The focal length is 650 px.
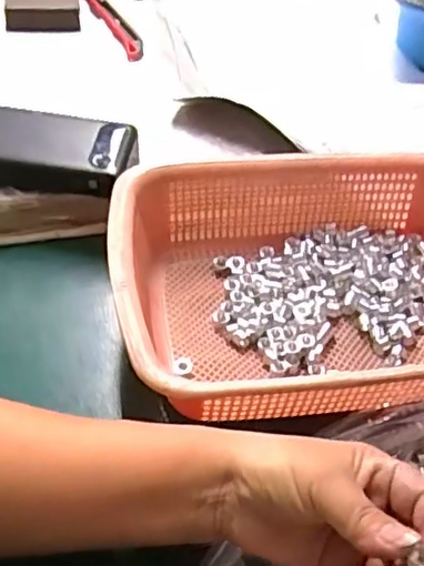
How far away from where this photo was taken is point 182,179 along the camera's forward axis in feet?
1.712

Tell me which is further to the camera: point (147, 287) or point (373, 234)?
point (373, 234)

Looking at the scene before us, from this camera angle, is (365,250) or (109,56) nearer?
(365,250)

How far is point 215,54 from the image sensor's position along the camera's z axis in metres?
0.865

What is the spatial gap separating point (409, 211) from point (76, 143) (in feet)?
0.911

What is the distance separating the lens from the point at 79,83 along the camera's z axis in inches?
30.95

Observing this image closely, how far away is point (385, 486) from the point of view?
1.068 feet

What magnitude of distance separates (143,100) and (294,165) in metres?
0.292

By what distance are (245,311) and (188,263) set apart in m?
0.075

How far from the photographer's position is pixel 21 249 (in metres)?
0.557

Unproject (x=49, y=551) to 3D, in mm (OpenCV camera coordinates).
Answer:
(-91, 150, 356)

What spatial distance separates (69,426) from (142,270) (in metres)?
0.180

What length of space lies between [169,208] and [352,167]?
0.150 meters

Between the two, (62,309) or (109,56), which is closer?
(62,309)

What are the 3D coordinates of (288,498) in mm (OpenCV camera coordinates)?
(39, 110, 318)

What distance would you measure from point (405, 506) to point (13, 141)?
1.357ft

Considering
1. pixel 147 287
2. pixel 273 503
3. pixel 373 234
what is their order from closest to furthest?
1. pixel 273 503
2. pixel 147 287
3. pixel 373 234

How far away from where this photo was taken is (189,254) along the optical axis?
21.78 inches

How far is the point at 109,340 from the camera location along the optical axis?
49.8 centimetres

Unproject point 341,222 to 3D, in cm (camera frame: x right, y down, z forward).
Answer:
(11.1, -5.0, 56.5)

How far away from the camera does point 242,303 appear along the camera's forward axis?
50.8 centimetres

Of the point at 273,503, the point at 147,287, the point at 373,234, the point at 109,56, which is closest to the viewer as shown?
the point at 273,503

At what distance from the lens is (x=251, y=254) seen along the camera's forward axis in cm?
55.7
